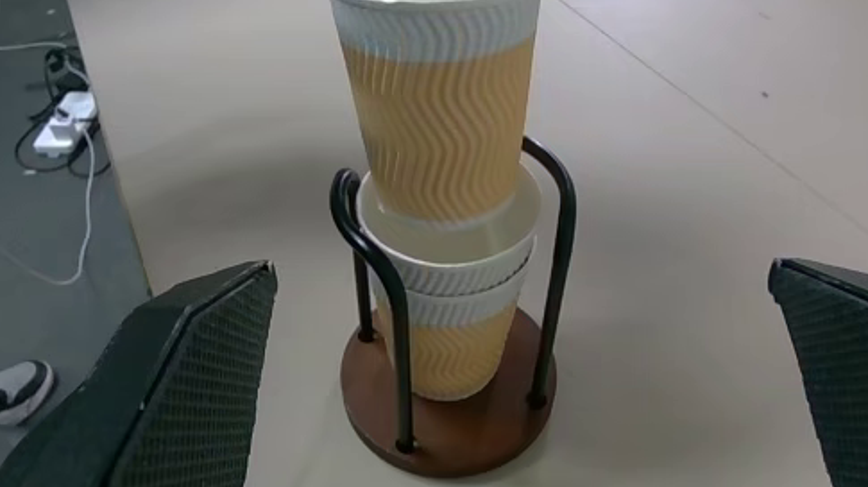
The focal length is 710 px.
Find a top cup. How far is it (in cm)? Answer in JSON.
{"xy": [435, 22], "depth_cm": 19.9}
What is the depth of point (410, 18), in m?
0.198
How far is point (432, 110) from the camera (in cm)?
21.8
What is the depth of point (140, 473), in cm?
6.1
